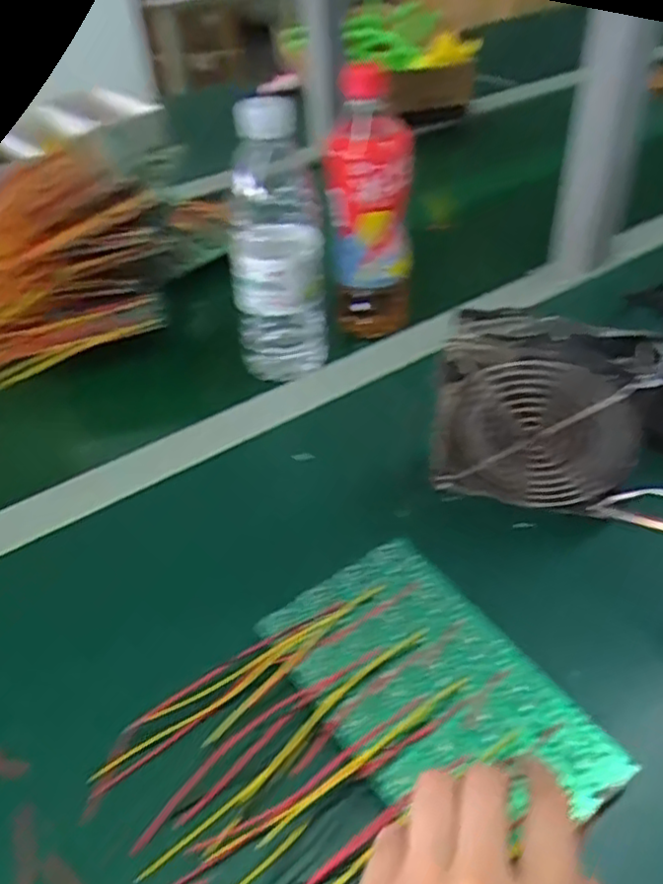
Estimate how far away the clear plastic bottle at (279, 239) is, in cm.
54.7
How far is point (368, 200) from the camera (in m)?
0.546
